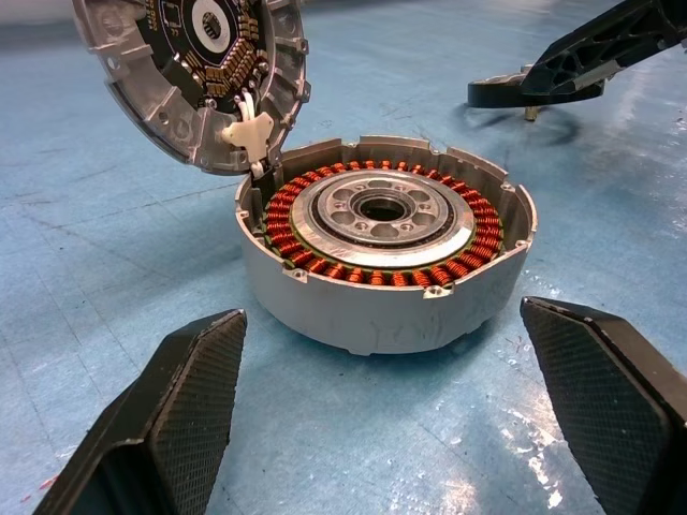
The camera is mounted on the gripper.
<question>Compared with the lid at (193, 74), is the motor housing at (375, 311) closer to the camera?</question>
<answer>Yes</answer>
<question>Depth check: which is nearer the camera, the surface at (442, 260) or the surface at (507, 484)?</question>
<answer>surface at (507, 484)</answer>
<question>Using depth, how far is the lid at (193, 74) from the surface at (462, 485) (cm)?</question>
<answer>13.4</answer>
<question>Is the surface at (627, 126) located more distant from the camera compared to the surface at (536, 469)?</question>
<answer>Yes</answer>
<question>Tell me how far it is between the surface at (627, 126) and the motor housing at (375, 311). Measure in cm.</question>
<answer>26.9</answer>
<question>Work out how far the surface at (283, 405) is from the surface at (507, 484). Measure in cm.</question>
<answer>5.8</answer>
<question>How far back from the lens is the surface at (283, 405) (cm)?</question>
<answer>11.2</answer>
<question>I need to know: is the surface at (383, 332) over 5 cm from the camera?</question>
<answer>Yes</answer>
